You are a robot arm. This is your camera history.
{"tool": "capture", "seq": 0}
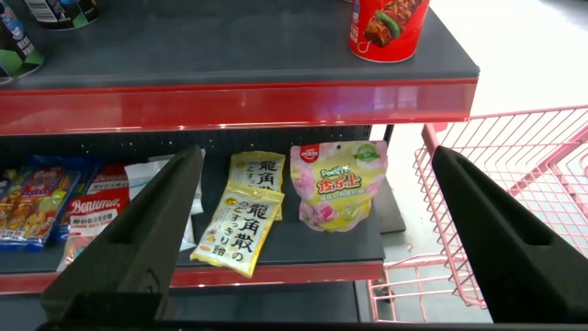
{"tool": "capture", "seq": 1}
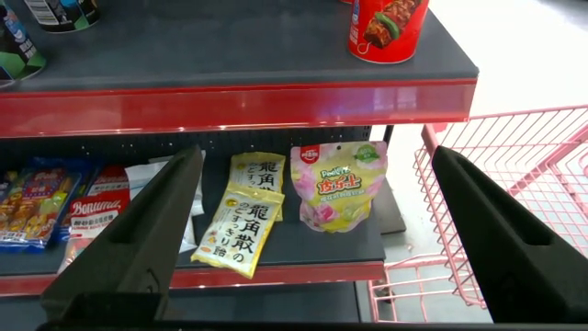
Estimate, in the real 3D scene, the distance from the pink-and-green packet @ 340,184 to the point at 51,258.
0.597 meters
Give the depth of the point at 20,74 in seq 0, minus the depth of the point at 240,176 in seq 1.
-0.456 meters
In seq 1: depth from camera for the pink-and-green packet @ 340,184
0.568 meters
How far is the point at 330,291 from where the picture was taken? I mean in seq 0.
0.945 meters
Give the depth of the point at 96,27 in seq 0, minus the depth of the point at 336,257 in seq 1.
-0.280 meters
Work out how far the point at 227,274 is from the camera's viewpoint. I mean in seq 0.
0.598 meters
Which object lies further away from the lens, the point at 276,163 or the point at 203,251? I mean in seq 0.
The point at 276,163
